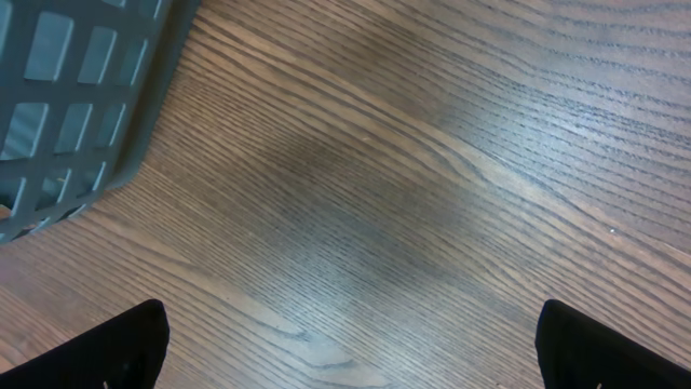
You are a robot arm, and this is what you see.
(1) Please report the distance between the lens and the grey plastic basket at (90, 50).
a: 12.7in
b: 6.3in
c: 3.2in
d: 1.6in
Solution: b
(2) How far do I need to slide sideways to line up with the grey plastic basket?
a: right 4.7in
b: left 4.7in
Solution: b
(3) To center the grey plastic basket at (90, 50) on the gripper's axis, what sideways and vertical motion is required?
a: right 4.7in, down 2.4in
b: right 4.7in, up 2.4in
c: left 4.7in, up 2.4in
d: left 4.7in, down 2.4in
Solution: c
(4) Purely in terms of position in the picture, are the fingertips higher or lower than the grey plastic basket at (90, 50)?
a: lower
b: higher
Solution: a
